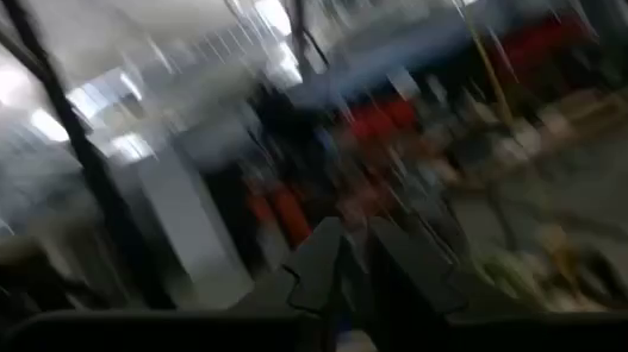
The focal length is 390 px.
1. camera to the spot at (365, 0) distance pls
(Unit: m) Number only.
3.299
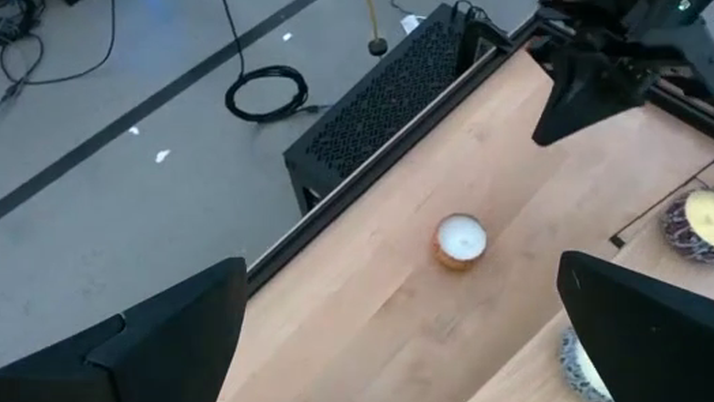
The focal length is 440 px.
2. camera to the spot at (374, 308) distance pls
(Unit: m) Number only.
0.497
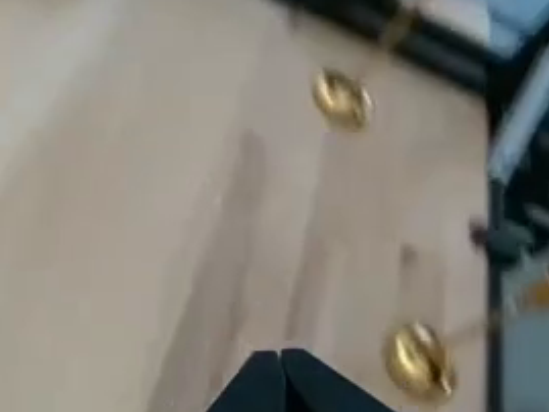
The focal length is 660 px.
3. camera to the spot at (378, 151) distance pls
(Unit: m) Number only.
0.674
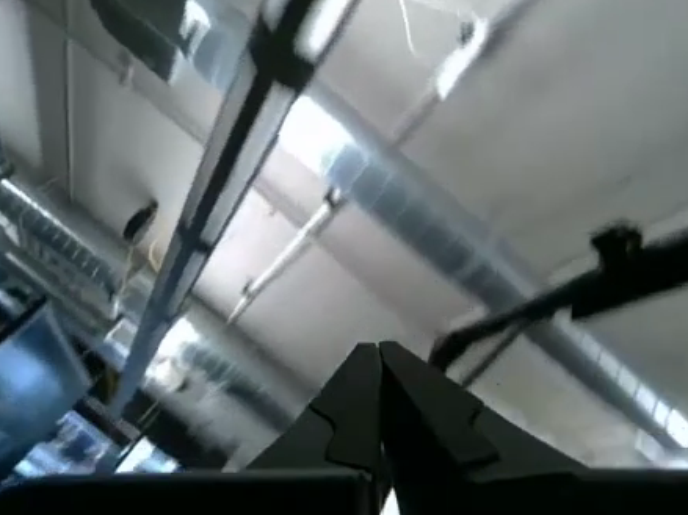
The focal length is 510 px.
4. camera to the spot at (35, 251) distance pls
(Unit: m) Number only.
3.015
